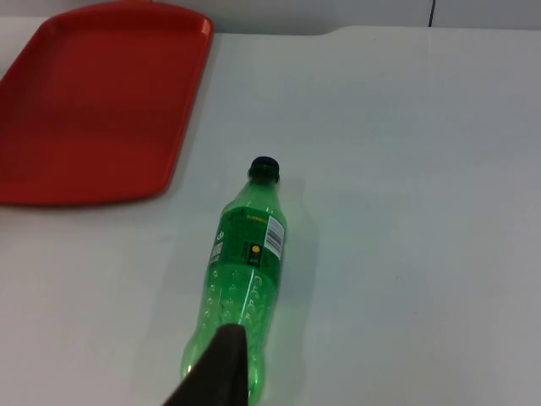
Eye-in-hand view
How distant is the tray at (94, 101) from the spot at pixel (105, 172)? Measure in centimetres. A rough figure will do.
13 centimetres

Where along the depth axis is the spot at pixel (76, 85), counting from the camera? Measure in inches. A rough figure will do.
26 inches

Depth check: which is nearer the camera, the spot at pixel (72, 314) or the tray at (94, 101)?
the spot at pixel (72, 314)

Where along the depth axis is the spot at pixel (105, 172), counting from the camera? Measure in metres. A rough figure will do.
0.56 metres

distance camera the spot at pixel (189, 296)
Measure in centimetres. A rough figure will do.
46 centimetres

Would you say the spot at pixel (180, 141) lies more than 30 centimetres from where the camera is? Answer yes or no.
yes

